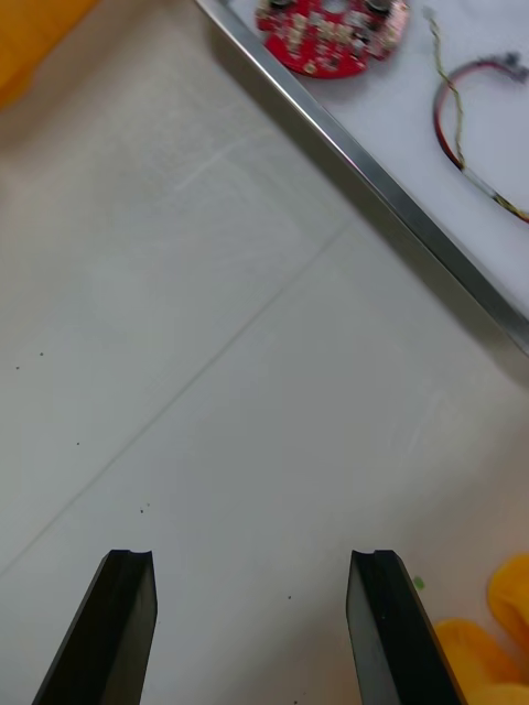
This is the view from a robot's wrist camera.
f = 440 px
What's the range from the camera to pixel x=374, y=119? I need it in centimeters. Tell me briefly.
Pixel x=374, y=119 lies at roughly 27.7 centimetres from the camera.
In this picture, how far from the camera is pixel x=160, y=88? I need it in centimeters. Tell me briefly.
In this image, the depth of pixel x=160, y=88 is roughly 28.5 centimetres.
How far does the camera sit from the circuit board? I need it in centimeters. Tell me briefly.
Measured from the camera, the circuit board is 26.1 centimetres away.
